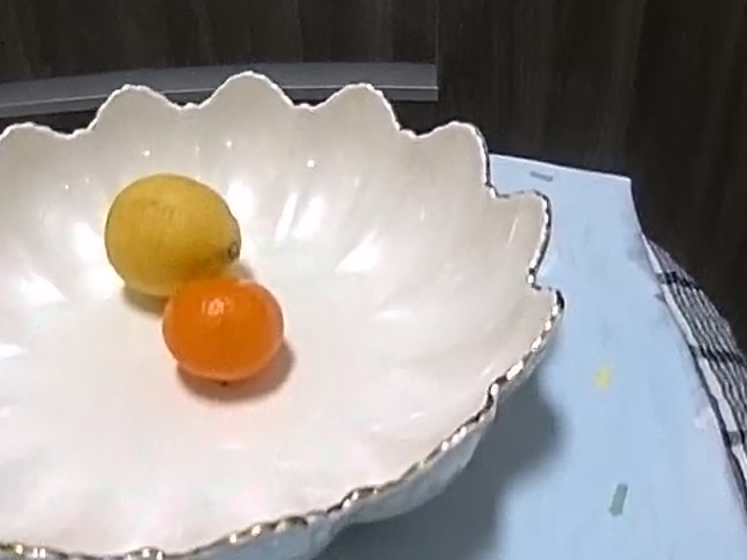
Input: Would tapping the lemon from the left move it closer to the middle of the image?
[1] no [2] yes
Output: 2
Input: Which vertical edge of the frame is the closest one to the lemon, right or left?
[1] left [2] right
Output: 1
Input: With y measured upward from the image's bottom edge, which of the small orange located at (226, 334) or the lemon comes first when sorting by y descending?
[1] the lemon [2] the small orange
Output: 1
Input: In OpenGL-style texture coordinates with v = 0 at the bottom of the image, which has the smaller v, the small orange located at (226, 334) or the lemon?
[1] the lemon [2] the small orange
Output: 2
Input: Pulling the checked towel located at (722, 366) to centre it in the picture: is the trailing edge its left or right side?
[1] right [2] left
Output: 1
